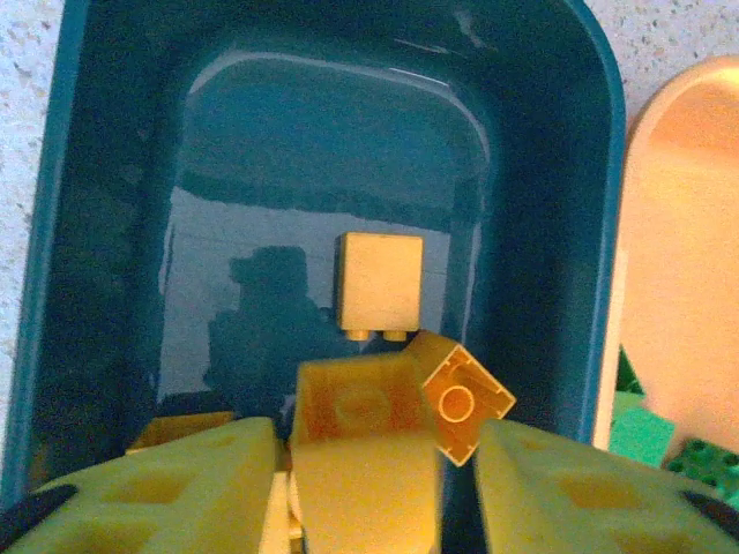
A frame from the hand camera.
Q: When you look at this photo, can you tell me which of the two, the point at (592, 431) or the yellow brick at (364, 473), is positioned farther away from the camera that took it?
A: the point at (592, 431)
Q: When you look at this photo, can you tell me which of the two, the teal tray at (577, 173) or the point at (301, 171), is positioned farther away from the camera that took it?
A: the point at (301, 171)
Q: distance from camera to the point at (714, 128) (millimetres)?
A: 189 mm
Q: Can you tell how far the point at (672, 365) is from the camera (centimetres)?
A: 22.4 cm
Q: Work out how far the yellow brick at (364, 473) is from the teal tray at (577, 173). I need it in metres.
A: 0.120 m
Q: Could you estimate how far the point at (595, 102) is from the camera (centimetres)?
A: 14.6 cm
